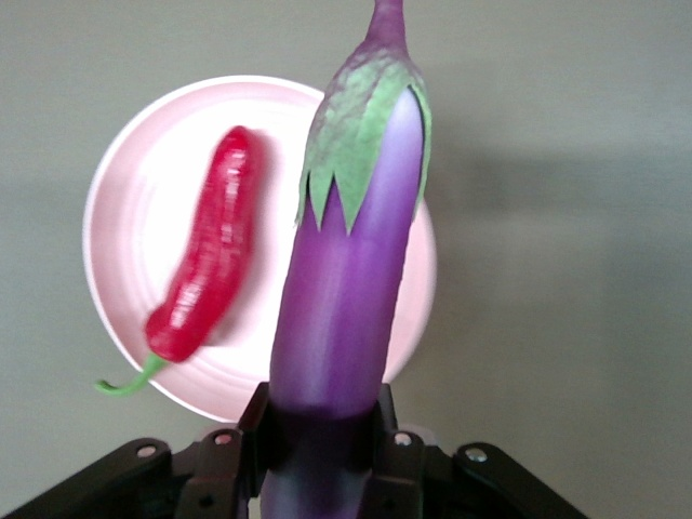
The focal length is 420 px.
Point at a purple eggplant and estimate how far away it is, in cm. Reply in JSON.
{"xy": [369, 140], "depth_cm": 10.6}
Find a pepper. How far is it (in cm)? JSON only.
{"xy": [212, 269], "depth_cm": 22.4}
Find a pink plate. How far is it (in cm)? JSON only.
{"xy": [152, 170], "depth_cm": 24.3}
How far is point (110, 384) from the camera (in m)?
0.289
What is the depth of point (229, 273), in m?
0.226
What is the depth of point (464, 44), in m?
0.220
